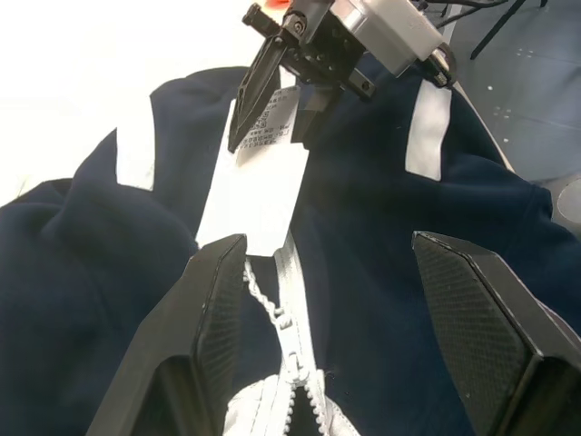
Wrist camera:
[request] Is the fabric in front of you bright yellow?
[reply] No, it's dark navy blue.
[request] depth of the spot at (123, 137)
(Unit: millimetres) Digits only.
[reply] 257
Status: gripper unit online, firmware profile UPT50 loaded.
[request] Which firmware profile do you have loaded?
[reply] UPT50
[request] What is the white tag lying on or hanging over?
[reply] The white tag is over the dark garment, just above its zipper.
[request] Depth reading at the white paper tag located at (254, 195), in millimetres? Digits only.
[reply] 227
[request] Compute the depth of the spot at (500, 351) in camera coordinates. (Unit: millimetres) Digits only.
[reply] 64
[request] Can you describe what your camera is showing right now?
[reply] A dark navy garment with a white-edged zipper and white strips is spread out over a pale surface. Another robotic gripper reaches in from the top and holds a white tag with printed text, while two dark gripper fingers are in the foreground. A grey floor is visible at the upper right.
